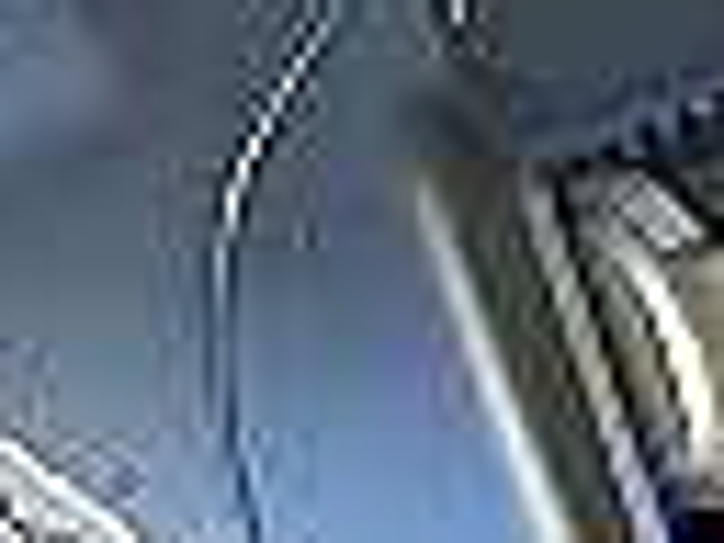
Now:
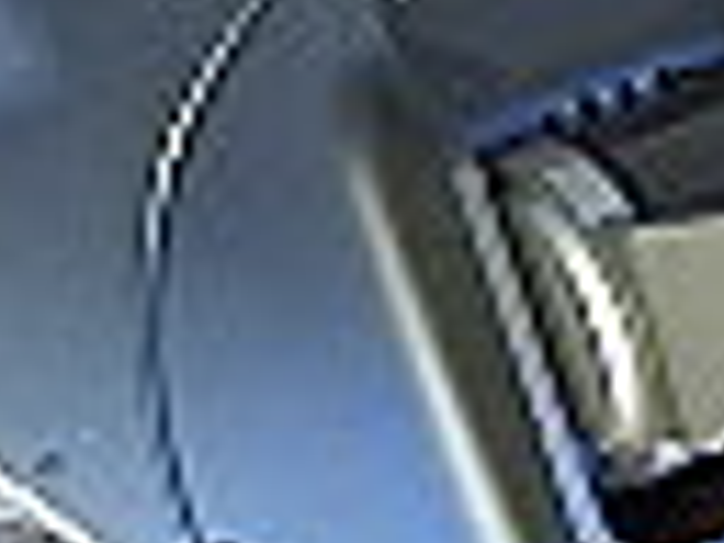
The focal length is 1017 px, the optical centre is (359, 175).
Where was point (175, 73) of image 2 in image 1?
[243, 101]
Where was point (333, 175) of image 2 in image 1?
[400, 198]
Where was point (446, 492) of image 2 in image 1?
[511, 515]
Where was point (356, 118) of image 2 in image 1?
[422, 142]
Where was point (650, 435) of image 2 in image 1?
out of view
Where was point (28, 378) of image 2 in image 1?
[100, 398]
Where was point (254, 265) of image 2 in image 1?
[321, 288]
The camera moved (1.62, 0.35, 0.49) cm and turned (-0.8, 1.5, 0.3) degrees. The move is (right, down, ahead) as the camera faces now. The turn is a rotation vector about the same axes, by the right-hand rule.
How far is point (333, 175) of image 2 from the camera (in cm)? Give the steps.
In image 1: (400, 198)
Lens distortion: small
With the camera's turn undone = (400, 198) rotated by (0.8, -1.5, -0.3) degrees = (373, 184)
Disparity in x = 373 - 333 = 40 px
Pixels from centre = 373 - 359 = 14 px
Depth = (focal length · move right - pixels from centre · move ahead) / disparity = (1017 · 1.62 - 14 · 0.49) / 40 = (1647.54 - 6.86) / 40 = 1640.68 / 40 = 41.0 cm
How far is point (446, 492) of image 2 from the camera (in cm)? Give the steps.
In image 1: (511, 515)
Lens distortion: small
With the camera's turn undone = (511, 515) rotated by (0.8, -1.5, -0.3) degrees = (485, 497)
Disparity in x = 485 - 446 = 39 px
Pixels from centre = 485 - 359 = 126 px
Depth = (focal length · move right - pixels from centre · move ahead) / disparity = (1017 · 1.62 - 126 · 0.49) / 39 = (1647.54 - 61.74) / 39 = 1585.8 / 39 = 40.7 cm
